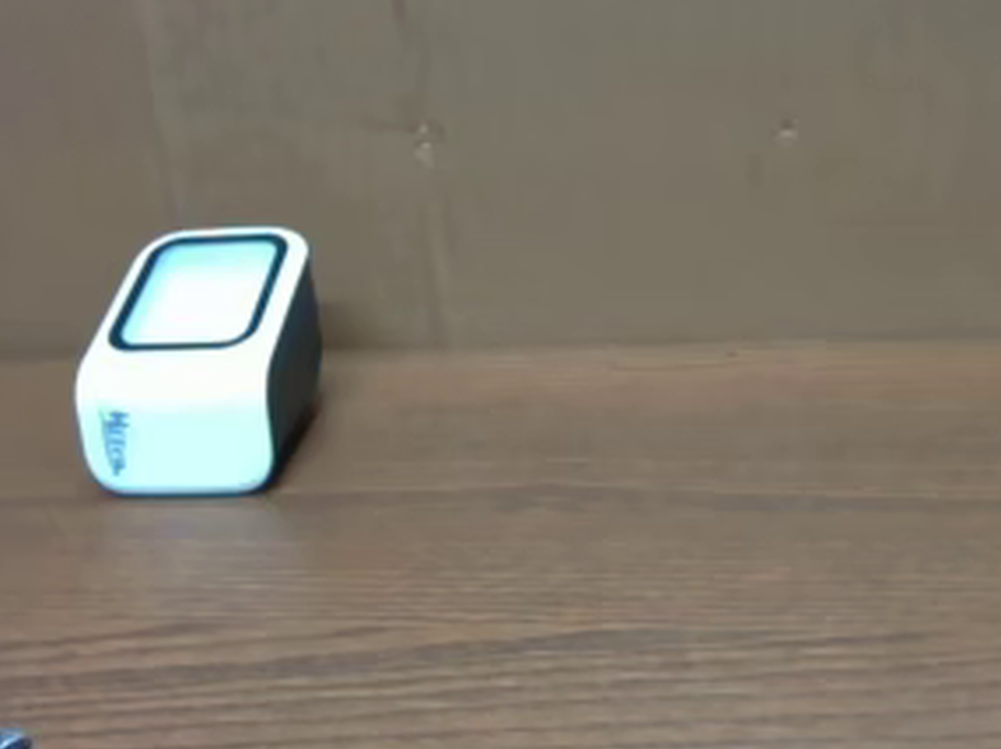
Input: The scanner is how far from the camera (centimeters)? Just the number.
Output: 50.3
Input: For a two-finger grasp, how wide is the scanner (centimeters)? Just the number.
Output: 10.9
